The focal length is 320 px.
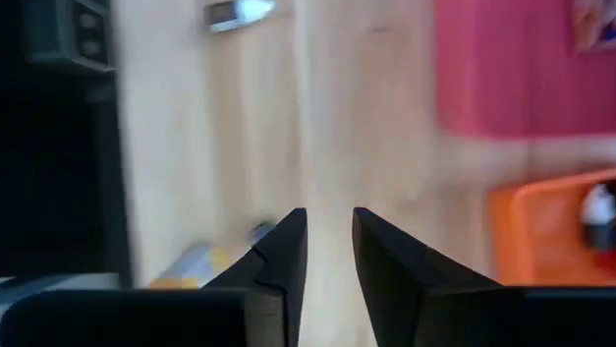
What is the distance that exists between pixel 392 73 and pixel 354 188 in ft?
0.310

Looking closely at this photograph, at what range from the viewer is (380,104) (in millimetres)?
251

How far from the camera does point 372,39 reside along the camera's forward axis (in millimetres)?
247

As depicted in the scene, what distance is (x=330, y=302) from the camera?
261 mm

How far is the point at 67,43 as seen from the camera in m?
0.192

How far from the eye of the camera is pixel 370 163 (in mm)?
254

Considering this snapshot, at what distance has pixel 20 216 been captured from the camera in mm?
256

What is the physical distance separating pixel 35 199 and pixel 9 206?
0.90 inches

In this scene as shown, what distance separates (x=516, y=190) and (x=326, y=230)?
134 mm

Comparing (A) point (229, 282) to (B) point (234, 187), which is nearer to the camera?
(A) point (229, 282)

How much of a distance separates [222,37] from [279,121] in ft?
0.255

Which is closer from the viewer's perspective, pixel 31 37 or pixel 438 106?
pixel 31 37

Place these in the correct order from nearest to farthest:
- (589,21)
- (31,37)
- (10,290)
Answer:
(31,37) → (589,21) → (10,290)

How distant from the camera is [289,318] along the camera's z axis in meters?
0.069

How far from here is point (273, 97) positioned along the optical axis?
249mm

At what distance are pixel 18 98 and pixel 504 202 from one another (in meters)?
0.373

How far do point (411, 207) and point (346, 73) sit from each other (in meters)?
0.118

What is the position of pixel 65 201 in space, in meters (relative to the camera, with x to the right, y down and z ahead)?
(-0.195, 0.022, 0.254)

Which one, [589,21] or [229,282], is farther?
[589,21]

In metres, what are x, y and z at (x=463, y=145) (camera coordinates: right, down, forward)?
(0.123, -0.022, 0.254)

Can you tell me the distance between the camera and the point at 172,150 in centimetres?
25.0

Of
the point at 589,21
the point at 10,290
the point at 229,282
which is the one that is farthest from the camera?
the point at 10,290

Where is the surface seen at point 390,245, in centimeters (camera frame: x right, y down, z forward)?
(2.0, 1.7, 7.8)
